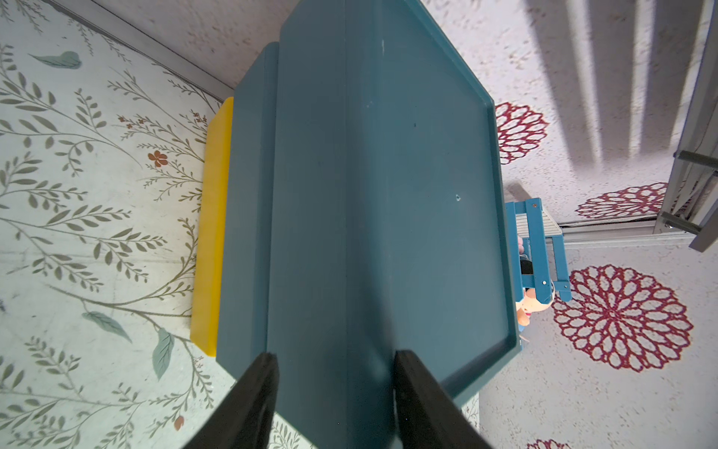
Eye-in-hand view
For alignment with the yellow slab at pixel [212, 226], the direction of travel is left.
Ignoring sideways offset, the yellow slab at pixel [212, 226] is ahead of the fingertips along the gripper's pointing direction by 12.3 cm.
